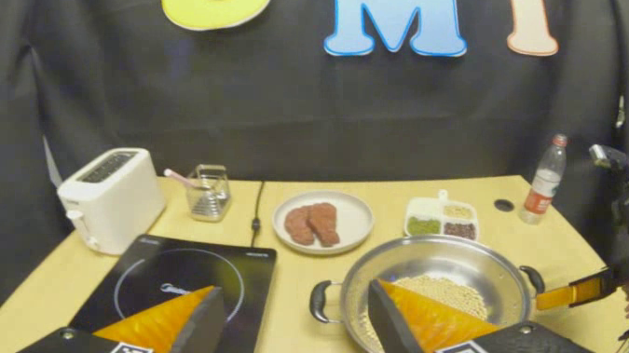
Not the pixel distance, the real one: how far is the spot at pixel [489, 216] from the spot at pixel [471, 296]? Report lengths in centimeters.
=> 30.4
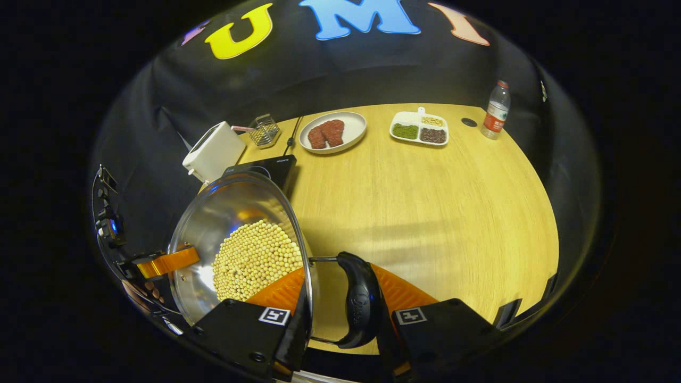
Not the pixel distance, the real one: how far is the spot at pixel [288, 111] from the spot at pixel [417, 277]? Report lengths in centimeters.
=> 75.5
